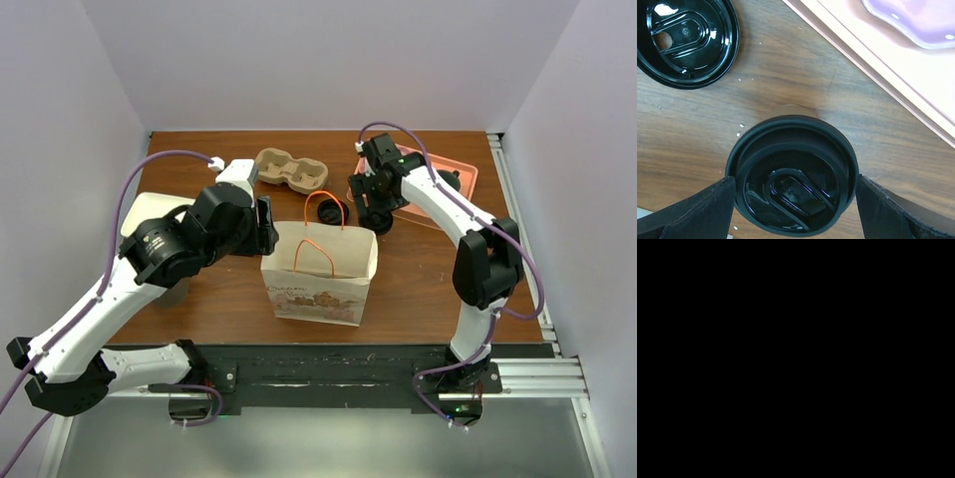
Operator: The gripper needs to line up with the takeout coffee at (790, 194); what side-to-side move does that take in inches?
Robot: Left: 0.1 in
